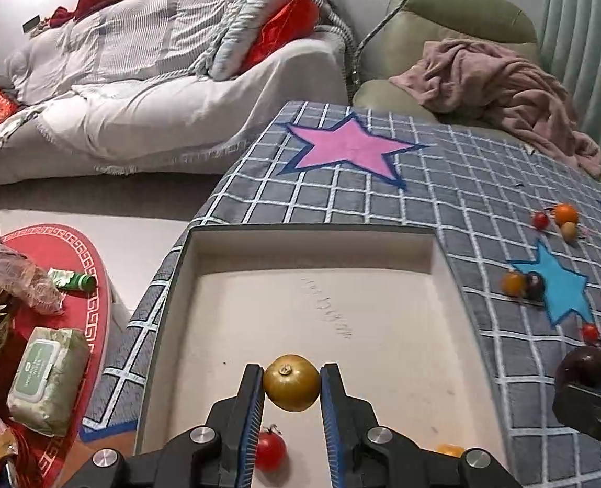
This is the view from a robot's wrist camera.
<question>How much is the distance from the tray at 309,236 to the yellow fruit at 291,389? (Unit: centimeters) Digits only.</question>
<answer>17.0</answer>
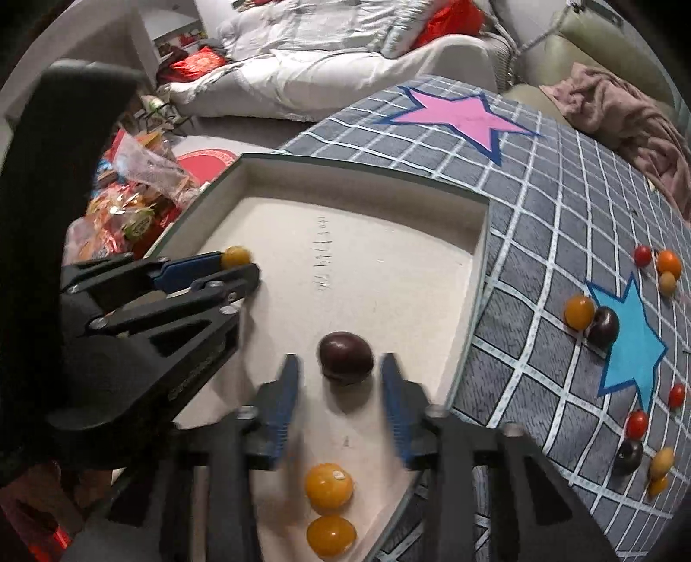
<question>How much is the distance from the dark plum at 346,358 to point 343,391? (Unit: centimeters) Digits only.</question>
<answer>2.7</answer>
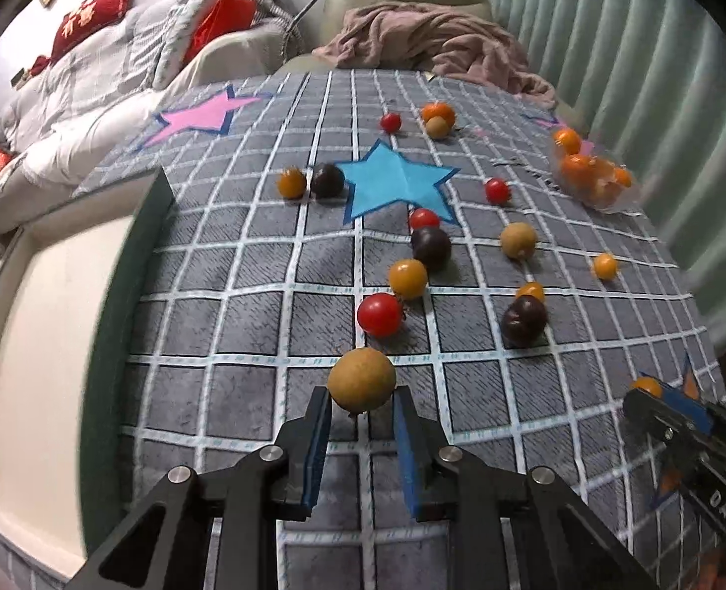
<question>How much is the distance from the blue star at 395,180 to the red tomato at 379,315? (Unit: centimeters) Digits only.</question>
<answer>14.3</answer>
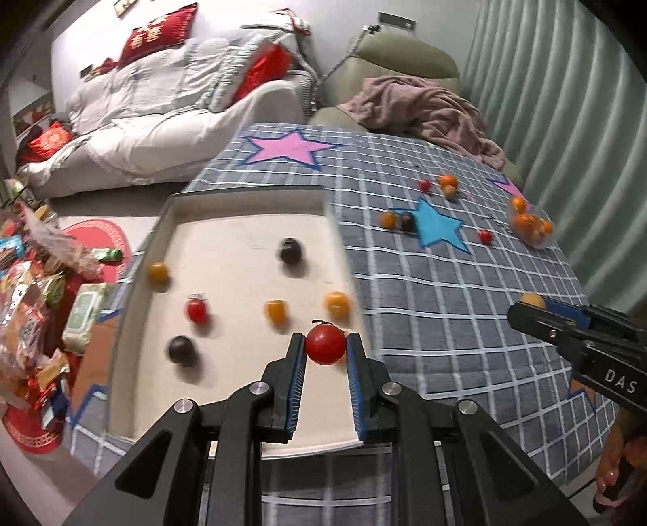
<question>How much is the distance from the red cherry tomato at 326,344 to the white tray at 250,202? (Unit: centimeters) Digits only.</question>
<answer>25.0</answer>
